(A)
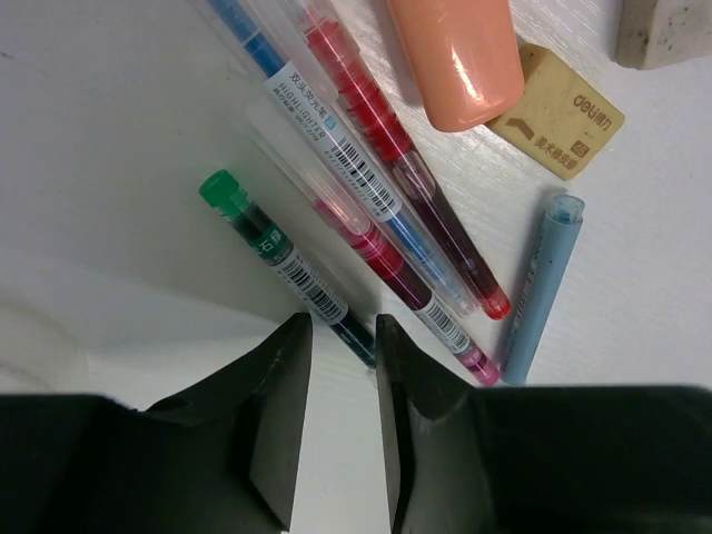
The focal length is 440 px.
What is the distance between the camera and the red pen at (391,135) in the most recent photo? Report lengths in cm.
10.8 centimetres.
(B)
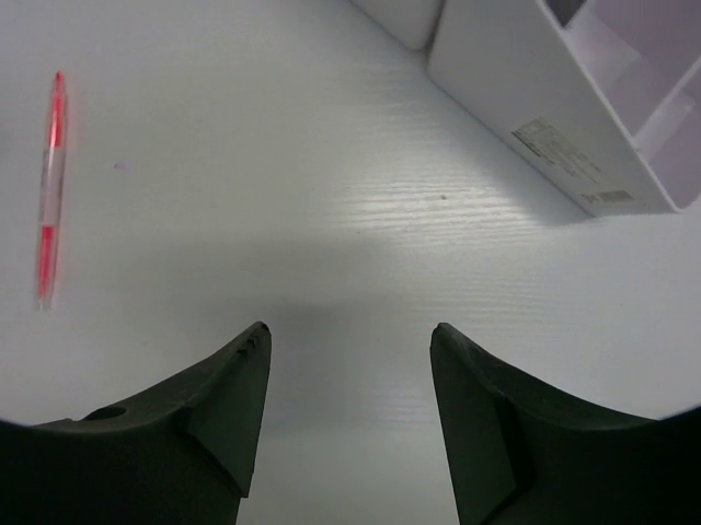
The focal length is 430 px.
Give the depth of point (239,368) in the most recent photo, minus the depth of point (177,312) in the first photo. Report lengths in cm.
-2.9 centimetres.
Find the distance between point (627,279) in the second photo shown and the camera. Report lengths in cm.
26.3 centimetres.
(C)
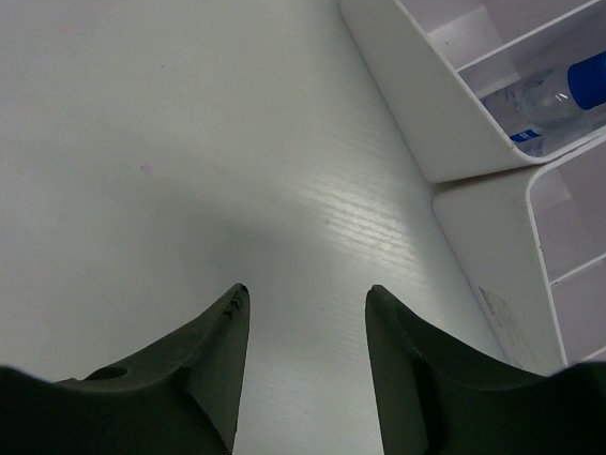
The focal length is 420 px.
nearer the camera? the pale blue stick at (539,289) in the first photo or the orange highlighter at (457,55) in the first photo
The orange highlighter.
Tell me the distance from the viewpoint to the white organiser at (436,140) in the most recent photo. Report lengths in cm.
22.8 centimetres.
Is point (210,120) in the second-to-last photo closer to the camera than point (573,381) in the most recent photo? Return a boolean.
False
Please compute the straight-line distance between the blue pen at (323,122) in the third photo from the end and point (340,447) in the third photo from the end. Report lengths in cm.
14.4 centimetres.
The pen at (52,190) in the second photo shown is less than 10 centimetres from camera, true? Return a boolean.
False
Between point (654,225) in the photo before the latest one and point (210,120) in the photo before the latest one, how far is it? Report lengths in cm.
27.8 centimetres.
